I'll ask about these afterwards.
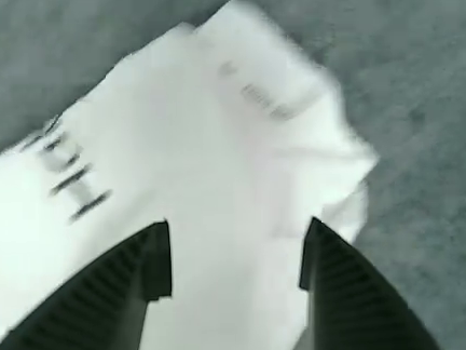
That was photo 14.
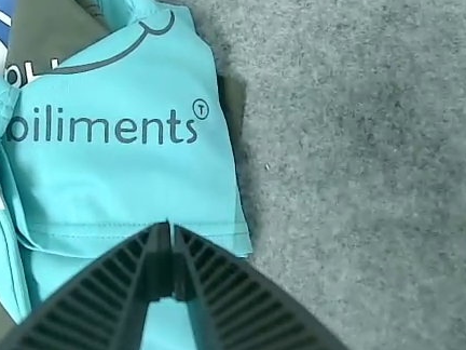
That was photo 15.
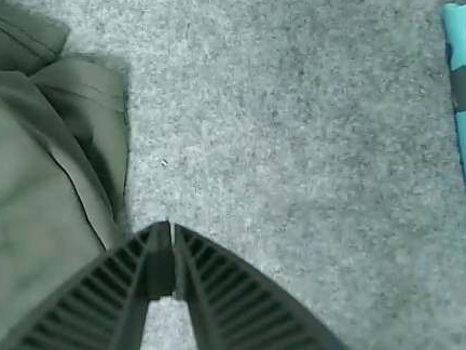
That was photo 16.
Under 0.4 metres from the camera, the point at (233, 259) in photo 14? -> yes
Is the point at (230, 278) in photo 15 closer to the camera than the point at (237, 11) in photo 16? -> yes
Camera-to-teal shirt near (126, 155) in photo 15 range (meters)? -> approximately 0.250 metres
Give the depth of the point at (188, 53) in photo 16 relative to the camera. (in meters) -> approximately 0.259 metres
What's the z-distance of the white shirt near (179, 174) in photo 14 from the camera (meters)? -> approximately 0.211 metres
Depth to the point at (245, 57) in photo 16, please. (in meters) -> approximately 0.260 metres
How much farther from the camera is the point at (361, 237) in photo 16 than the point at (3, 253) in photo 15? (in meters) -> 0.037 metres
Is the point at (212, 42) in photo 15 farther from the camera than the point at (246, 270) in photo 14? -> yes
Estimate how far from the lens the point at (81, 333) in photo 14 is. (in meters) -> approximately 0.091 metres
